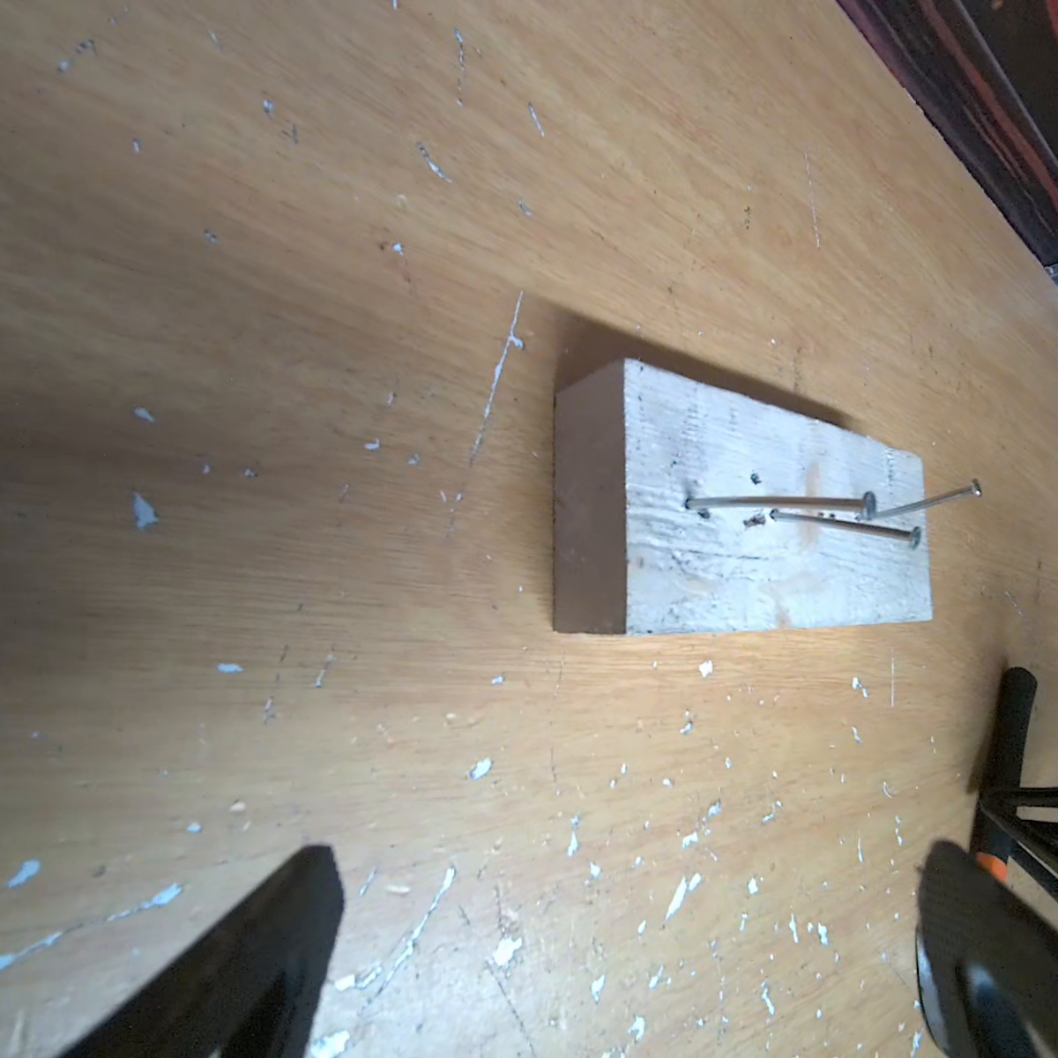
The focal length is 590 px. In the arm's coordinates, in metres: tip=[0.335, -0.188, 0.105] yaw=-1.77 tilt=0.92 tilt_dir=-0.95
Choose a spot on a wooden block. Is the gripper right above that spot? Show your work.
Wooden block: at (657, 438)
Going straight down, the gripper lands at: (393, 769)
Error right in the picture ≈ 0.061 m
Error up in the picture ≈ 0.090 m
Picture right, in the arm's axes = (cos(yaw), sin(yaw)) = (cos(-1.77), sin(-1.77)) = (-0.198, -0.980)
Picture up, in the arm's axes = (-sin(yaw), cos(yaw)) = (0.980, -0.198)
Move = error right × picture right + error up × picture up = 0.061 × (-0.198, -0.980) + 0.090 × (0.980, -0.198) = (0.076, -0.078) m
Target = tip + move = (0.335, -0.188) + (0.076, -0.078) = (0.411, -0.266) m
Length of the move = √(0.076² + (-0.078)²) = 0.109 m
Lined up (within 0.02 m)? 0.109 ≥ 0.02, so no
